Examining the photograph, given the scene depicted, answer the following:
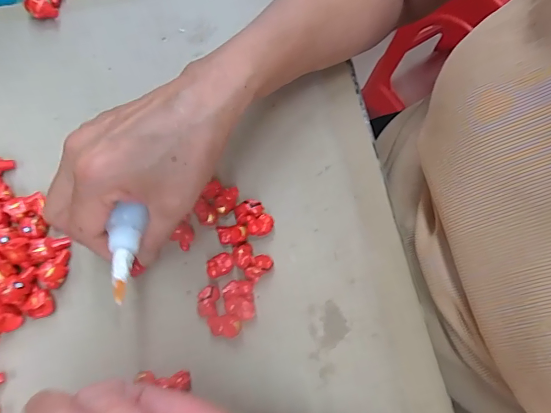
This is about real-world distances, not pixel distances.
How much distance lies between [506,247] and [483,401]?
138 mm

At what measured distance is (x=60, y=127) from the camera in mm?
310

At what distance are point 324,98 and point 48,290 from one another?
0.821 ft

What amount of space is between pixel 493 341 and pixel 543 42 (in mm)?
158

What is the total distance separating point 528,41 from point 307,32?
0.412 feet

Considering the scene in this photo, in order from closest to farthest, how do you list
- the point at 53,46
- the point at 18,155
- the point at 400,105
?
the point at 18,155 < the point at 53,46 < the point at 400,105

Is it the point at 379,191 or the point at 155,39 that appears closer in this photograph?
the point at 379,191

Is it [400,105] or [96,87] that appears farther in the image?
[400,105]

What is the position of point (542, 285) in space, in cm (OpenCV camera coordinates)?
(12.9, 3.8, 19.8)

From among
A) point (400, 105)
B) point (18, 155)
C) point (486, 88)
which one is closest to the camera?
point (486, 88)

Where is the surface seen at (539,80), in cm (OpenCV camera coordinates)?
(13.3, -6.3, 21.1)

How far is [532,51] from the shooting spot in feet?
0.708

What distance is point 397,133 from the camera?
0.395 m

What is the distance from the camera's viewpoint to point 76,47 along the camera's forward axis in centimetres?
33.3

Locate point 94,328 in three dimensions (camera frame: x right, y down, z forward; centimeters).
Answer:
(-12.0, 8.1, 25.6)

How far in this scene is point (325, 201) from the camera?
0.293 metres

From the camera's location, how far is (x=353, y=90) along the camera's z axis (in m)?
0.341

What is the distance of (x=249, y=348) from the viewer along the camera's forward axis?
256mm

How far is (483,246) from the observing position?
0.224 metres

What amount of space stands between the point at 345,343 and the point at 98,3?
0.347 m

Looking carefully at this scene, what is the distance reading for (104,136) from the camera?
210mm

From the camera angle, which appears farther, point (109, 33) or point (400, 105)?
point (400, 105)

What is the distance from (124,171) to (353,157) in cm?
17.5
